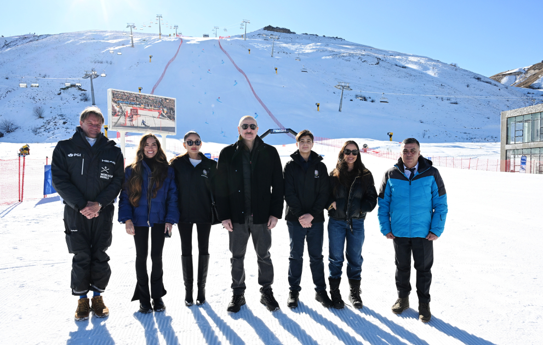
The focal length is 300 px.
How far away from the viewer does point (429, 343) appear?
2604 mm

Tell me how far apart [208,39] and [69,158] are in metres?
67.1

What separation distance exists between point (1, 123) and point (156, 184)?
3658 centimetres

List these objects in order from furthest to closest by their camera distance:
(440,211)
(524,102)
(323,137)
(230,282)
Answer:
(524,102) > (323,137) > (230,282) > (440,211)

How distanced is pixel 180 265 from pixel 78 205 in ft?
5.88

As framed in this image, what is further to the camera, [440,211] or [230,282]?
[230,282]

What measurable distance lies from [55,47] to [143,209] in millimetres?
72088

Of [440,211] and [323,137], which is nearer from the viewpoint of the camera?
[440,211]

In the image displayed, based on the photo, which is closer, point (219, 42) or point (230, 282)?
point (230, 282)

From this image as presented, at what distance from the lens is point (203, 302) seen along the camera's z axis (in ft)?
10.8

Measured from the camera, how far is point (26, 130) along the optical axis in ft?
94.9

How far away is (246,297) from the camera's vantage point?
11.3 feet

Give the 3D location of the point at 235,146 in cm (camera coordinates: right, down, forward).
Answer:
(-40, -29, 334)

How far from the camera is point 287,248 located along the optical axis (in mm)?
5055

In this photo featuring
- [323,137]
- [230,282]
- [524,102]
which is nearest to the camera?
[230,282]

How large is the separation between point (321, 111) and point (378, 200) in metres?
34.1

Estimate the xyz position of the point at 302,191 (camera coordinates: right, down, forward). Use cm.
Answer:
(34, 21, 332)

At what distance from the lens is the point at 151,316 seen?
3.03m

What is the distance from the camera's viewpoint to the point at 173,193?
129 inches

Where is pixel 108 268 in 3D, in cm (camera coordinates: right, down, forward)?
(-171, 101, 320)

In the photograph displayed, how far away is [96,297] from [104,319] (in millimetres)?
245

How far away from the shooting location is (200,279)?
11.0ft

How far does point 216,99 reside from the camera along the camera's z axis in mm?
34656
